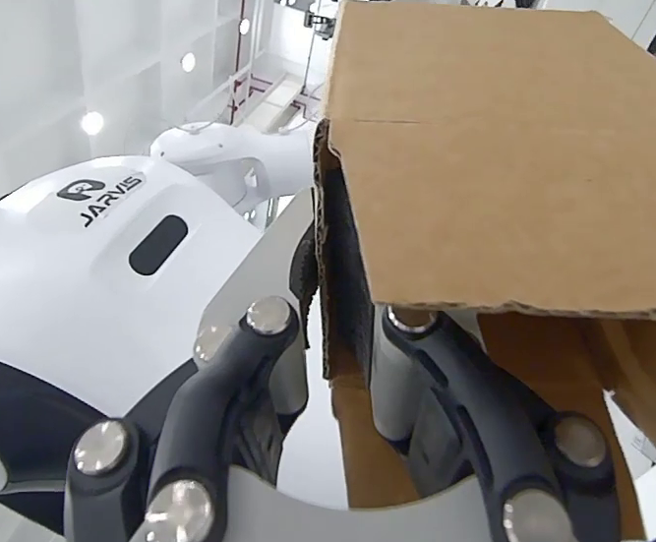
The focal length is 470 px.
- In this picture, how far from the camera is pixel (591, 126)? Report lengths in centimeters. Reply in plain English.
- Its depth is about 8.6 cm.
- In this picture, how far from the camera is pixel (229, 154)? Report lengths in centimeters. Reply in plain English.
- Its depth is about 60.0 cm.
- In this picture, how far from the camera is pixel (42, 300)? Report lengths in centimeters. Reply in plain English.
- Its depth is about 34.2 cm.
- In this picture, how far from the camera is pixel (263, 47)? Report lengths in centimeters. Reply in plain English.
- Its depth is about 669.9 cm.
